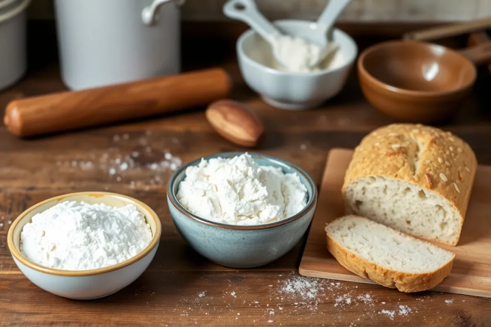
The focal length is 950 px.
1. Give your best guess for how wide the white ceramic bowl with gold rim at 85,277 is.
roughly 11.7 centimetres
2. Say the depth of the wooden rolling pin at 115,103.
roughly 104.0 centimetres
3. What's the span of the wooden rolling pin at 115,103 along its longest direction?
roughly 25.4 centimetres
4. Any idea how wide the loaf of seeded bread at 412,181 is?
roughly 11.6 centimetres
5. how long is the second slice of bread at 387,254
roughly 11.2 centimetres
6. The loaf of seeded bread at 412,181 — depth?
roughly 85.5 centimetres
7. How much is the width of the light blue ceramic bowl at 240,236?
roughly 11.5 centimetres
